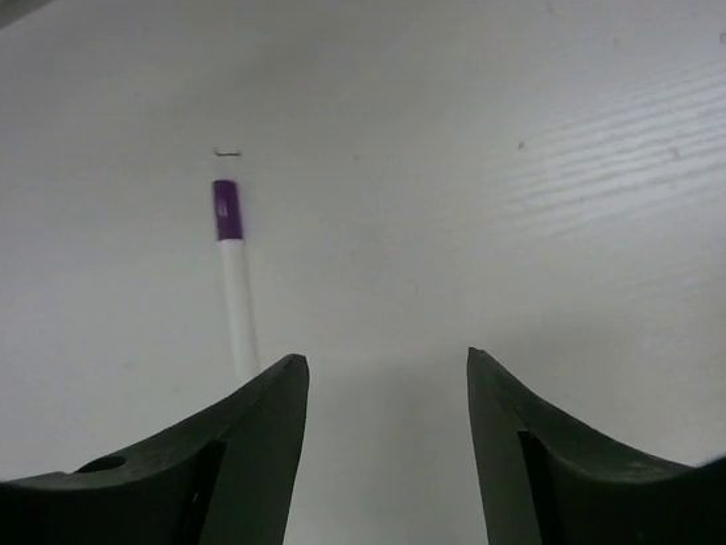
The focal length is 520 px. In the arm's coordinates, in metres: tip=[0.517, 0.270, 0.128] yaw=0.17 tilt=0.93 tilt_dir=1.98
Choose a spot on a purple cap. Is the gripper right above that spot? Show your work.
Purple cap: pixel (225, 189)
Spot straight below the gripper: (457, 340)
Error right in the picture ≈ -0.123 m
Error up in the picture ≈ 0.078 m
Picture right, in the arm's axes = (cos(yaw), sin(yaw)) = (cos(0.17), sin(0.17)) = (0.986, 0.169)
Picture up, in the arm's axes = (-sin(yaw), cos(yaw)) = (-0.169, 0.986)
Move = error right * picture right + error up * picture up = -0.123 * (0.986, 0.169) + 0.078 * (-0.169, 0.986) = (-0.134, 0.056) m
New position = tip + move = (0.517, 0.270) + (-0.134, 0.056) = (0.383, 0.326) m
Length of the move = sqrt((-0.134)^2 + 0.056^2) = 0.145 m
Lined up (within 0.02 m)? 0.145 >= 0.02, so no
